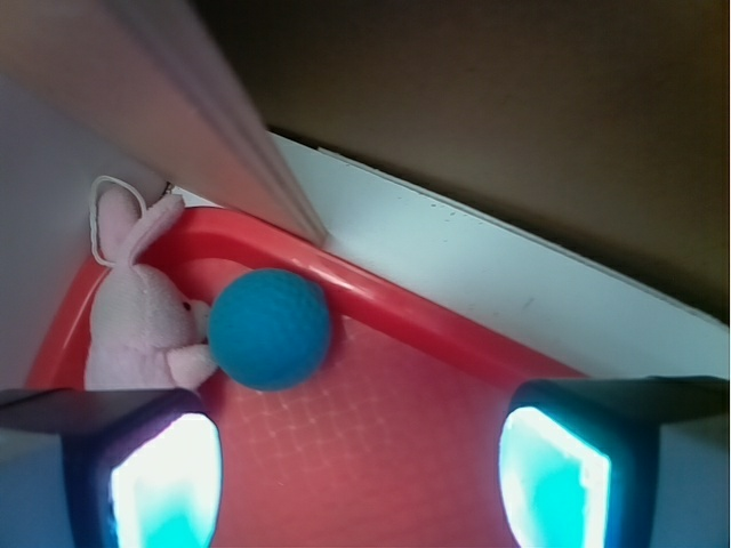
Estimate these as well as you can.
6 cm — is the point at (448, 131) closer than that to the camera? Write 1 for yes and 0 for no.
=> 0
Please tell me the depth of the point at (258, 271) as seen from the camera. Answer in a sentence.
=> In this image, the depth of the point at (258, 271) is roughly 13 cm.
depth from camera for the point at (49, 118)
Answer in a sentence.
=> The camera sees the point at (49, 118) at a depth of 11 cm.
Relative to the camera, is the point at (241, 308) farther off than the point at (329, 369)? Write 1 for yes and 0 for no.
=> 0
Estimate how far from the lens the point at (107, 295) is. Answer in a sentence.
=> From where the picture was taken, the point at (107, 295) is about 13 cm away.
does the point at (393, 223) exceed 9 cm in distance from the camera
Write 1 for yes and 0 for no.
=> 1
